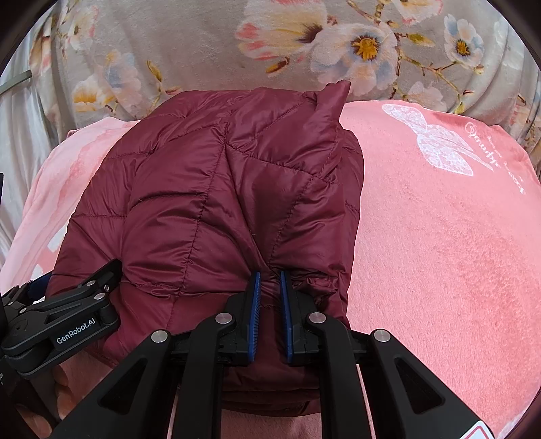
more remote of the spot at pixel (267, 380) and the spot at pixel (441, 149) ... the spot at pixel (441, 149)
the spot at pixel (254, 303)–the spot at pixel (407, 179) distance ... 227mm
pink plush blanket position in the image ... (439, 253)
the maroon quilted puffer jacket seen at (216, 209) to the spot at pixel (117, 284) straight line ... 97mm
